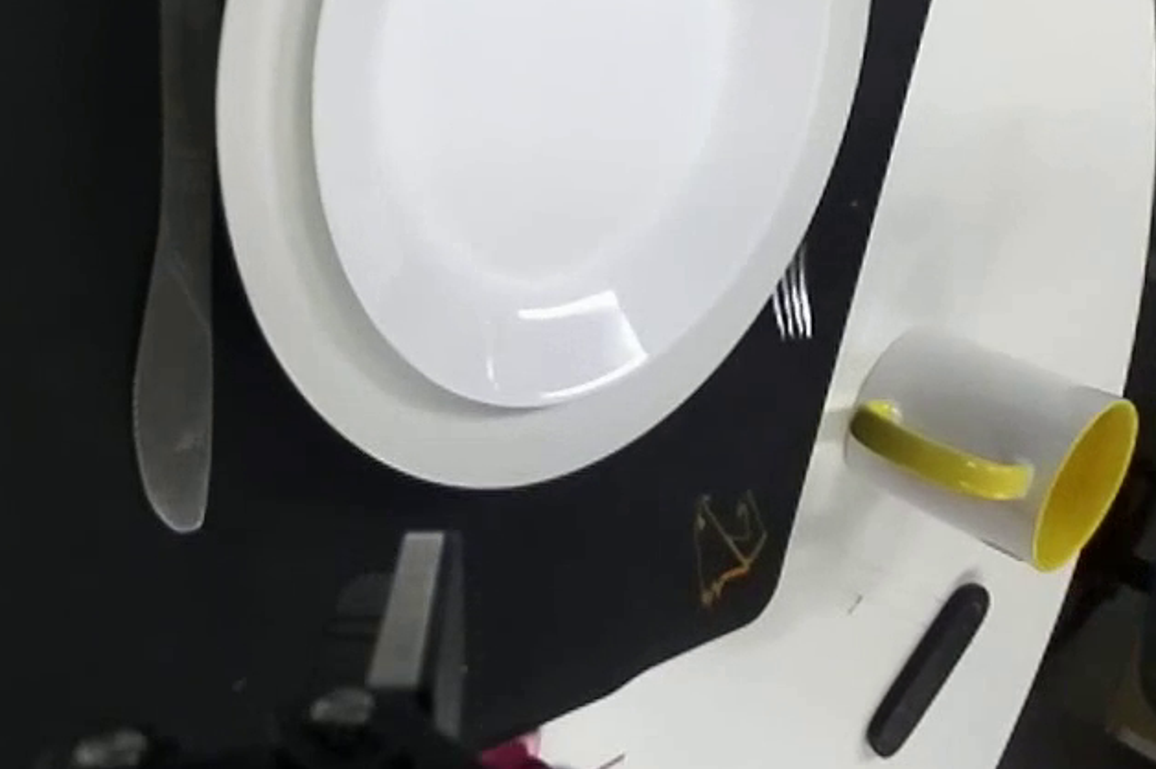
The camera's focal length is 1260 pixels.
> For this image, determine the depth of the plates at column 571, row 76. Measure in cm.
36.4cm
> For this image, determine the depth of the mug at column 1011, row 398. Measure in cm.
54.1cm
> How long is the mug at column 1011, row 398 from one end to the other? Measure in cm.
12.6cm
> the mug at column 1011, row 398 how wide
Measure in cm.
7.7cm
